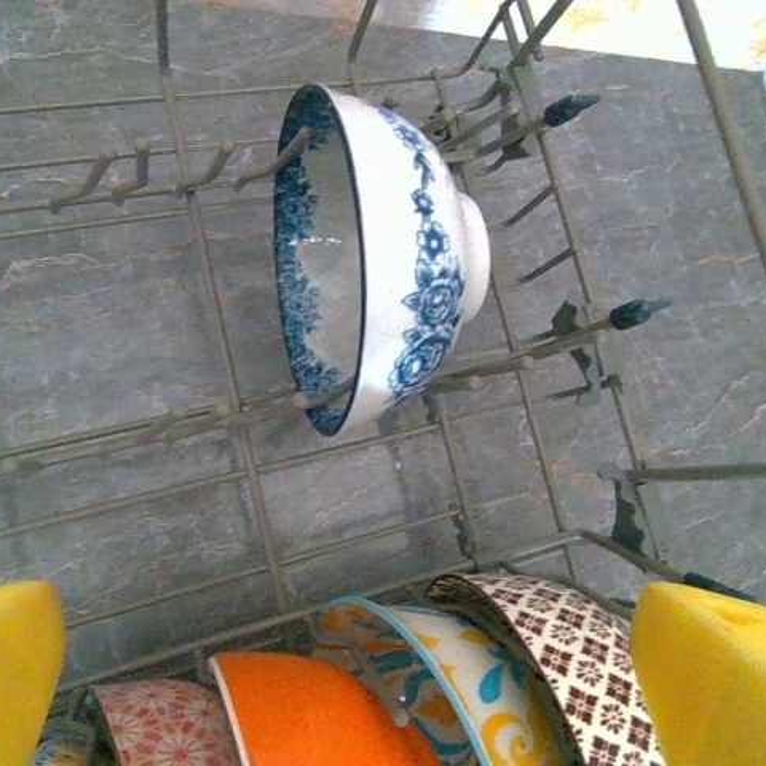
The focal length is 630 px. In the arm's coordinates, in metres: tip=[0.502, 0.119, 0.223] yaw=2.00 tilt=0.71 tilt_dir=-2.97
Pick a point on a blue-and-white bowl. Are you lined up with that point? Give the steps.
Blue-and-white bowl: at (390, 257)
Going straight down, the gripper lands at: (253, 550)
Offset right in the picture ≈ 0.021 m
Offset up in the picture ≈ 0.080 m
Picture right, in the arm's axes = (cos(yaw), sin(yaw)) = (cos(2.00), sin(2.00)) = (-0.416, 0.909)
Picture up, in the arm's axes = (-sin(yaw), cos(yaw)) = (-0.909, -0.416)
Move = offset right * picture right + offset up * picture up = 0.021 * (-0.416, 0.909) + 0.080 * (-0.909, -0.416) = (-0.081, -0.014) m
New position = tip + move = (0.502, 0.119) + (-0.081, -0.014) = (0.421, 0.105) m
Distance to move = sqrt((-0.081)^2 + (-0.014)^2) = 0.082 m
Lined up (within 0.02 m)? 0.082 >= 0.02, so no
